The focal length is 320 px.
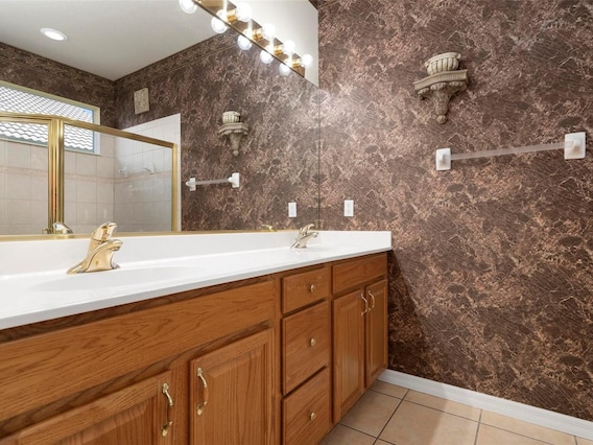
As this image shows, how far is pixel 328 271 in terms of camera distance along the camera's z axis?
1466 mm

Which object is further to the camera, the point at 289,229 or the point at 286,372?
the point at 289,229

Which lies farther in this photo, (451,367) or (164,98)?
(451,367)

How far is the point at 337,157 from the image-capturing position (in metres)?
2.30

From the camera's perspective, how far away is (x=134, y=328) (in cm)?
74

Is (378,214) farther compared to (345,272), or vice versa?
(378,214)

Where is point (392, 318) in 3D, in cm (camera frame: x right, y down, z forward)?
(63, 62, 209)

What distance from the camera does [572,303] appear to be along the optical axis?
60.9 inches

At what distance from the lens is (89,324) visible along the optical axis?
0.67 meters

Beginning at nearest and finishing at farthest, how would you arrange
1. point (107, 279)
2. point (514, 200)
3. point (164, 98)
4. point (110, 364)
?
1. point (110, 364)
2. point (107, 279)
3. point (164, 98)
4. point (514, 200)

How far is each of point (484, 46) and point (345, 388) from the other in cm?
195

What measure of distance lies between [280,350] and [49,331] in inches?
28.8

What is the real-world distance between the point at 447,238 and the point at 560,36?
115 cm

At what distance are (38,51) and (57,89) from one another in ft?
0.37

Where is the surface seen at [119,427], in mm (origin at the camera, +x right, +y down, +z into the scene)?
(-379, 441, 716)

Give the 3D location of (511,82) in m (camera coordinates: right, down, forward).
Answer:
(1.14, -0.75, 1.68)

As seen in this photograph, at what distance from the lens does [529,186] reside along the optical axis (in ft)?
5.36

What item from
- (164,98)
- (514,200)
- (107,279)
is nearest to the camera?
(107,279)

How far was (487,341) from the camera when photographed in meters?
1.77

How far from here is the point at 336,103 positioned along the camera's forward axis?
232 centimetres

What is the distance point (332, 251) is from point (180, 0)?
1.43 meters

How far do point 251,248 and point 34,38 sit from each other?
3.99 ft

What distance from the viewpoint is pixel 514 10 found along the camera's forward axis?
65.7 inches
